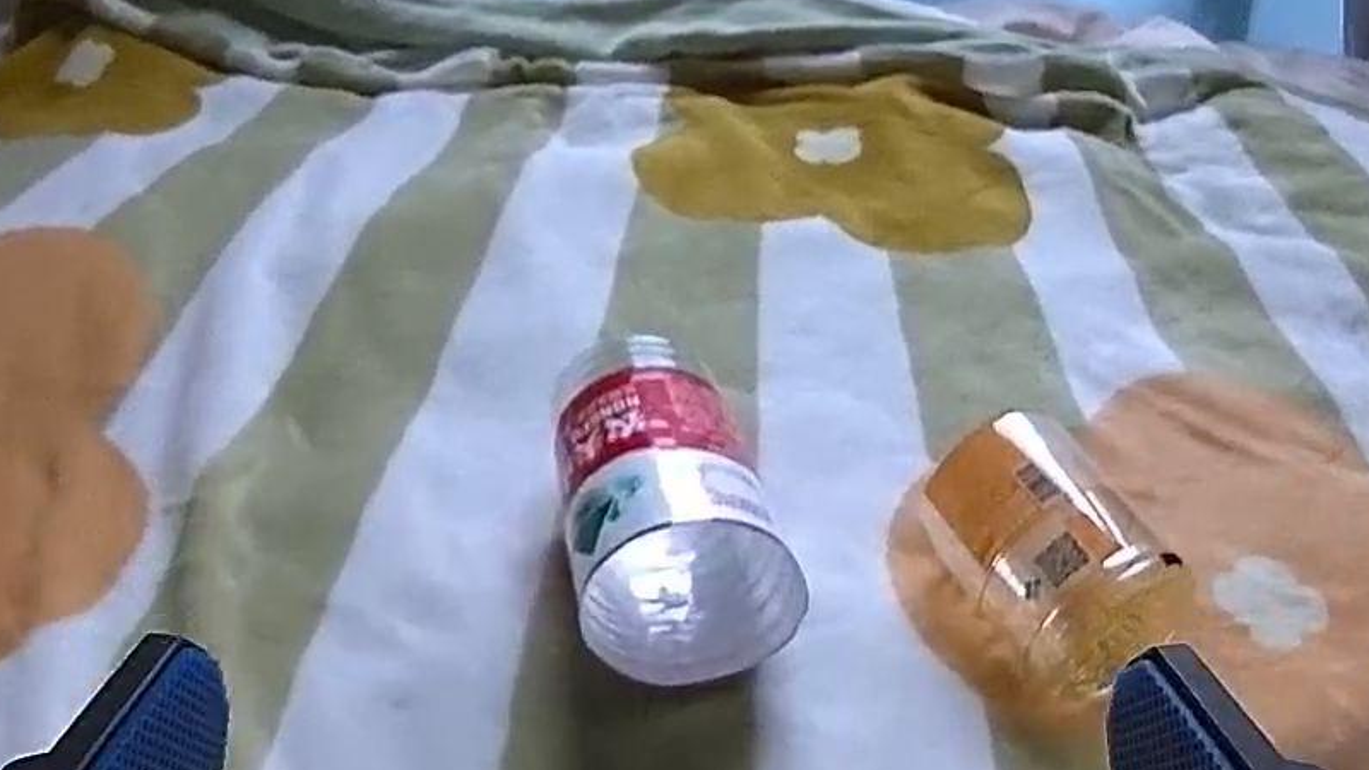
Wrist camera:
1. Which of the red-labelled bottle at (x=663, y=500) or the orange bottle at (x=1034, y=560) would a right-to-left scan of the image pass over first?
the orange bottle
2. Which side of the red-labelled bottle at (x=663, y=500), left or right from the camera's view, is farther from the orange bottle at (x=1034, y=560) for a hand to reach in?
left
